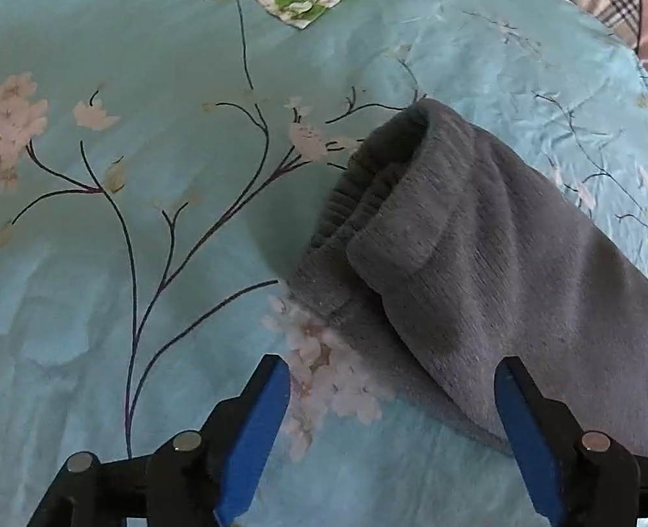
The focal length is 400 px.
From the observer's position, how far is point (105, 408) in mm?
136

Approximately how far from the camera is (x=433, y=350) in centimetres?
16.1

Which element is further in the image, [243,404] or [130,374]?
[130,374]

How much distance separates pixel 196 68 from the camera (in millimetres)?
222

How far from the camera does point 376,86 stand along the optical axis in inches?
10.52

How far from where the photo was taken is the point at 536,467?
0.234 feet

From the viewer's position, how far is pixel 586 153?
330 millimetres

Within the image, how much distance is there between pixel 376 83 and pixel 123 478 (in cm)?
27.7

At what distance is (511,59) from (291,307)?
36.4 centimetres

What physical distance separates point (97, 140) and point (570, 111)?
433mm

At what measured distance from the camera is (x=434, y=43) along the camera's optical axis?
318mm

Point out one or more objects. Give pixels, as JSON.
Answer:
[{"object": "elastic waistband", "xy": [361, 206]}, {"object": "grey pants", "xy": [529, 277]}, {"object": "bed sheet", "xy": [44, 277]}]

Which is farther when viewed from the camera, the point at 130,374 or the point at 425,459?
the point at 425,459

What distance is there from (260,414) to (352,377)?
0.284 ft

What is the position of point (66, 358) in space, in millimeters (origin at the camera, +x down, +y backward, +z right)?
(39, -138, -109)

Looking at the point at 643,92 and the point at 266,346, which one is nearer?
the point at 266,346

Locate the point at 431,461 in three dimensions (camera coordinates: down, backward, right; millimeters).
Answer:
(94, -167, 47)

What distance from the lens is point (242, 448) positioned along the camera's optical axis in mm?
81
